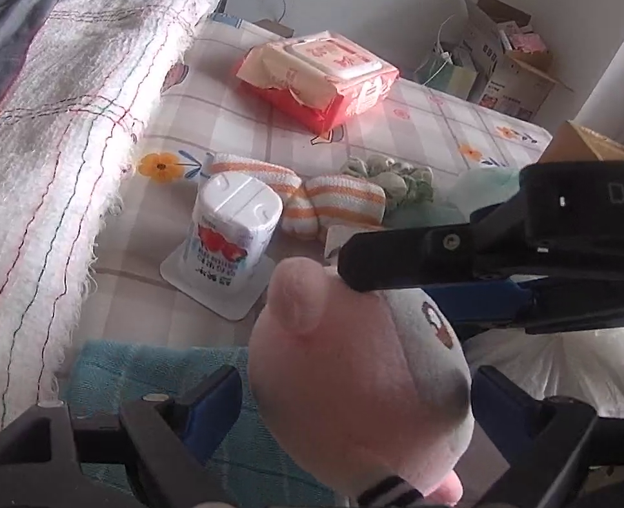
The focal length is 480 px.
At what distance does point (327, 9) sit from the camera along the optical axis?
6.087 ft

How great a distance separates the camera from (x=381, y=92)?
1.756ft

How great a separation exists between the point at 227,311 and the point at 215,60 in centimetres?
33.9

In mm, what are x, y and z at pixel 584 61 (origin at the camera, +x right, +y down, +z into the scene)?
(1041, -763, 1555)

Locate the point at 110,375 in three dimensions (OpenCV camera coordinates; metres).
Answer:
(-0.102, 0.060, 0.223)

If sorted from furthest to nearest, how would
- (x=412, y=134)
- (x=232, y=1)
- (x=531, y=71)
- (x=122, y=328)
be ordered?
(x=232, y=1)
(x=531, y=71)
(x=412, y=134)
(x=122, y=328)

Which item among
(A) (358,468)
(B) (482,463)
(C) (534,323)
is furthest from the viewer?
(B) (482,463)

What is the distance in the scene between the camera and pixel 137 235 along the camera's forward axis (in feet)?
1.007

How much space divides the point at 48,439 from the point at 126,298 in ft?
0.657

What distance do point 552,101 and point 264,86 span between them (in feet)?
5.506

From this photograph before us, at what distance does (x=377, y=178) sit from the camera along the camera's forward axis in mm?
371

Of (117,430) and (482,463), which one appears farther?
(482,463)

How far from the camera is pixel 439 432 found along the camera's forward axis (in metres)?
0.123

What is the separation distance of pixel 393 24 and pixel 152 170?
187.0 centimetres

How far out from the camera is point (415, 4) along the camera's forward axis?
184.3 centimetres

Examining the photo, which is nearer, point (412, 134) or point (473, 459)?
point (473, 459)

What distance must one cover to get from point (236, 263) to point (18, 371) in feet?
0.465

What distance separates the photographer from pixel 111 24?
437 mm

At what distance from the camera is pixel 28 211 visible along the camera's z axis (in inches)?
8.16

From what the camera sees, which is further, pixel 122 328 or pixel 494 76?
pixel 494 76

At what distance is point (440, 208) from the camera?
34.5 cm

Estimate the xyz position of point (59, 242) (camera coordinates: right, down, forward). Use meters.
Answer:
(-0.123, -0.006, 0.211)

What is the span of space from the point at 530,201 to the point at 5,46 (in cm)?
48.8
